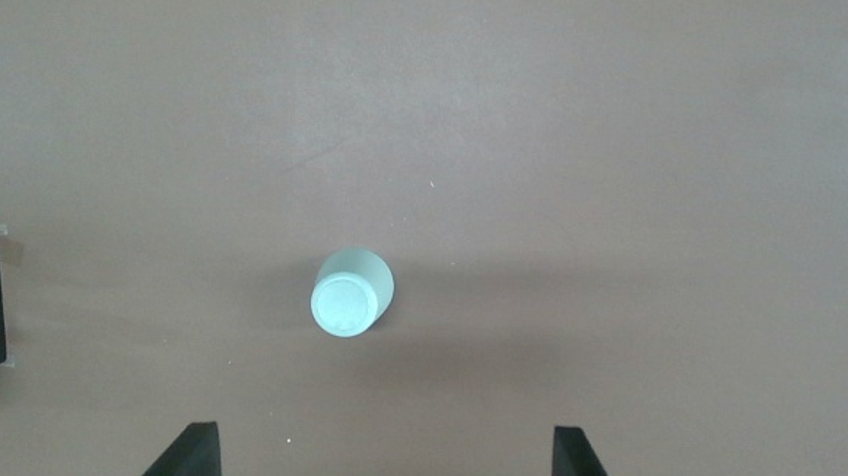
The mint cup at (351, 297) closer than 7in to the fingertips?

no

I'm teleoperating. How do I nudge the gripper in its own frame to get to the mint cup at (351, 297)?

left: 2.1in, down: 1.1in, forward: 12.1in

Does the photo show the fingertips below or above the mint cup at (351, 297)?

below

